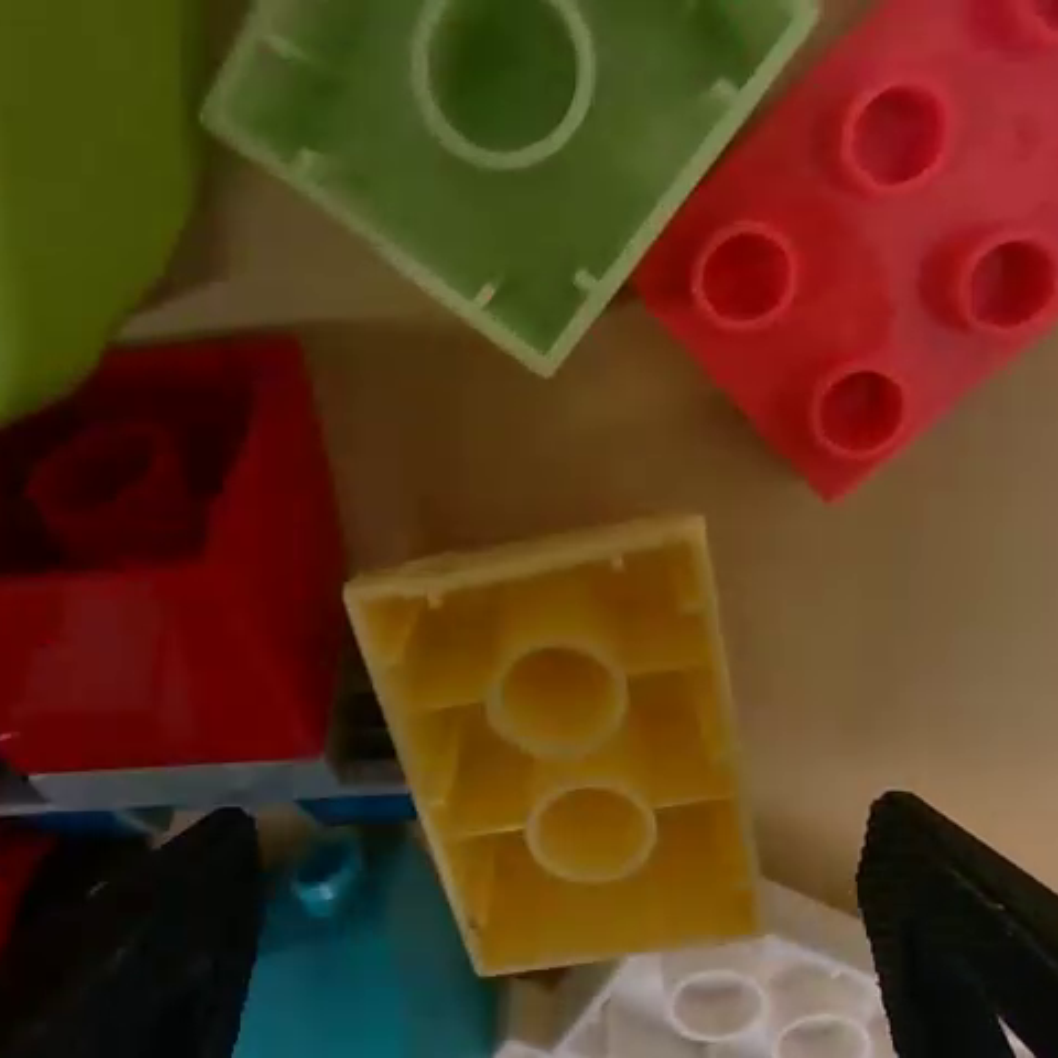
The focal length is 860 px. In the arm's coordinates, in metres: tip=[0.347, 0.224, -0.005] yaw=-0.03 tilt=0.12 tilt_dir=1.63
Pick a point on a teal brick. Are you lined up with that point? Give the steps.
Teal brick: at (366, 951)
Spot straight below the gripper: (563, 849)
Gap right in the image ≈ -0.024 m
Gap up in the image ≈ -0.017 m
Image right, in the arm's axes = (cos(yaw), sin(yaw)) = (cos(-0.03), sin(-0.03)) = (1.000, -0.030)
Image up, in the arm's axes = (-sin(yaw), cos(yaw)) = (0.030, 1.000)
Move = gap right × image right + gap up × image up = -0.024 × (1.000, -0.030) + (-0.017) × (0.030, 1.000) = (-0.025, -0.016) m
Goal = tip + move = (0.347, 0.224) + (-0.025, -0.016) = (0.322, 0.208) m
Length of the move = √((-0.025)² + (-0.016)²) = 0.030 m
Lined up (within 0.02 m)? 0.030 ≥ 0.02, so no
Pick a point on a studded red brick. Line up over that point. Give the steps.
Studded red brick: at (959, 199)
Spot straight below the gripper: (563, 849)
Gap right in the image ≈ 0.036 m
Gap up in the image ≈ 0.067 m
Image right, in the arm's axes = (cos(yaw), sin(yaw)) = (cos(-0.03), sin(-0.03)) = (1.000, -0.030)
Image up, in the arm's axes = (-sin(yaw), cos(yaw)) = (0.030, 1.000)
Move = gap right × image right + gap up × image up = 0.036 × (1.000, -0.030) + 0.067 × (0.030, 1.000) = (0.038, 0.066) m
Goal = tip + move = (0.347, 0.224) + (0.038, 0.066) = (0.385, 0.290) m
Length of the move = √(0.038² + 0.066²) = 0.076 m
Already lined up (within 0.02 m)? 0.076 ≥ 0.02, so no
